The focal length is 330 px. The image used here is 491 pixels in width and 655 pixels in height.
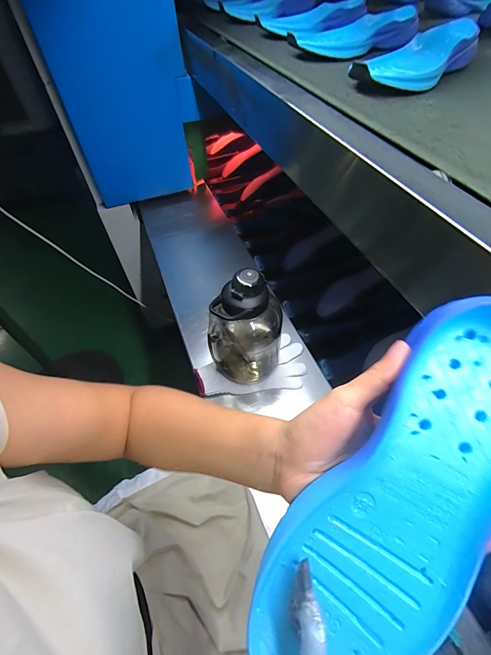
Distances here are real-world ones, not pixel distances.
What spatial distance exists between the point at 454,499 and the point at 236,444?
0.467 feet

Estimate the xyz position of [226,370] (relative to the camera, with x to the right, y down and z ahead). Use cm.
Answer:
(-3.5, 8.2, 62.5)

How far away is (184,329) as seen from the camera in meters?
0.713

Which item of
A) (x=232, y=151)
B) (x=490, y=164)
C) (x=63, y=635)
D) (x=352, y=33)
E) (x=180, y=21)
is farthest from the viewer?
(x=232, y=151)

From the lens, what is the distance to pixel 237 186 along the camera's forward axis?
3.630ft

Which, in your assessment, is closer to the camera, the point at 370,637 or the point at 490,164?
the point at 370,637

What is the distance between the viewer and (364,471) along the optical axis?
201mm

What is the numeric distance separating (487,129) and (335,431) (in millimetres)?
415

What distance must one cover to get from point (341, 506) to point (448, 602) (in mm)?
67

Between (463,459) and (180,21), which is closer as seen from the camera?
(463,459)

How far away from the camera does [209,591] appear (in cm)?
44.0

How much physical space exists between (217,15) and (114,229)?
24.53 inches

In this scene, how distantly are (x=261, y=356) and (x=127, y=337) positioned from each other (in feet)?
3.885

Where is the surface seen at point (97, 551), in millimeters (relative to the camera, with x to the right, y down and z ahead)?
(-97, 146, 216)

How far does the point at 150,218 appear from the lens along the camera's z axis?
3.072ft

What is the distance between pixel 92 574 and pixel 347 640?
0.510 feet

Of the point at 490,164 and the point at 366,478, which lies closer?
the point at 366,478

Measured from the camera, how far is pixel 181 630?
35.2cm

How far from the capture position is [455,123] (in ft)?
1.312

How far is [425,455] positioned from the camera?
19.6 cm

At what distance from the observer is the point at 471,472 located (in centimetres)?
18.8

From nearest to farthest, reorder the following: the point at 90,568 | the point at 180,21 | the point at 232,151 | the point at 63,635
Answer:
the point at 63,635 → the point at 90,568 → the point at 180,21 → the point at 232,151

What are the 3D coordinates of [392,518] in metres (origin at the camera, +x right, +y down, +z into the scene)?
(0.087, 0.113, 0.196)
